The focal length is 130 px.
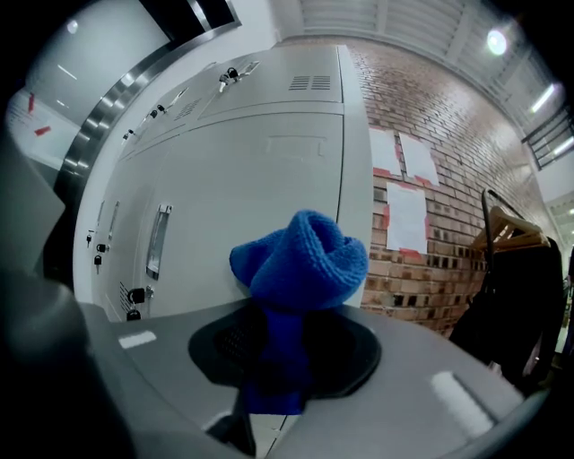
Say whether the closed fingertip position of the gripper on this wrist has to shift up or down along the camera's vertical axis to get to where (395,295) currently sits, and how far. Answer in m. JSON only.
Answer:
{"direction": "down", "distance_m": 0.218}

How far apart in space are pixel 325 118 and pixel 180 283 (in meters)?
0.261

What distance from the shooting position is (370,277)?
0.472 meters

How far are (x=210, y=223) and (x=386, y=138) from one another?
905 mm

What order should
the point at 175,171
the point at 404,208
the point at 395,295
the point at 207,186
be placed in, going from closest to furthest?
1. the point at 207,186
2. the point at 175,171
3. the point at 395,295
4. the point at 404,208

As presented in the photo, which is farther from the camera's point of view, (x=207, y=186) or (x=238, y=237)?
(x=207, y=186)

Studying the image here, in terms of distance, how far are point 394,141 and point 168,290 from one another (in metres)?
1.018

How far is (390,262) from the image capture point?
463 mm

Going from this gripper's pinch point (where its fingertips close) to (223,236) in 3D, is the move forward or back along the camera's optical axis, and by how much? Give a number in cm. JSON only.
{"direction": "forward", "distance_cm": 2.0}

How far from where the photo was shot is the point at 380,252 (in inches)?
18.87

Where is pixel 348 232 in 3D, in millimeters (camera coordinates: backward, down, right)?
(-106, 3, 50)

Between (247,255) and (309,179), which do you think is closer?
(247,255)

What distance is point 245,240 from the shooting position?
4.76 inches

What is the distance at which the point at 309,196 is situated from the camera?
11.9cm

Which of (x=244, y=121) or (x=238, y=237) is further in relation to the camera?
(x=244, y=121)

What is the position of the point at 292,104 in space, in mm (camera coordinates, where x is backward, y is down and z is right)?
(-153, -178, 7)

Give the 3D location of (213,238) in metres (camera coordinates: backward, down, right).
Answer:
(-0.128, 0.009, -0.076)

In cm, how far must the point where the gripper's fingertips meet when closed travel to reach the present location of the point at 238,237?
6.3

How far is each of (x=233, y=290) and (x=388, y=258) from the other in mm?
581

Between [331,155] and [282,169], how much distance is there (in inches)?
2.03

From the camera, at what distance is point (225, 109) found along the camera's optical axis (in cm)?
18.0

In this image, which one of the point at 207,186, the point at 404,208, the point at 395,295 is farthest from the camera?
the point at 404,208

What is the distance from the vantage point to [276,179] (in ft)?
0.422

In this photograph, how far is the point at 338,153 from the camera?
0.123 meters

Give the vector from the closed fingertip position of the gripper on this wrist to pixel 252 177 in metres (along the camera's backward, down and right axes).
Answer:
(-0.028, -0.108, -0.030)

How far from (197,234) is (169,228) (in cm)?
5.9

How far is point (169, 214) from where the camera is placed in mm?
149
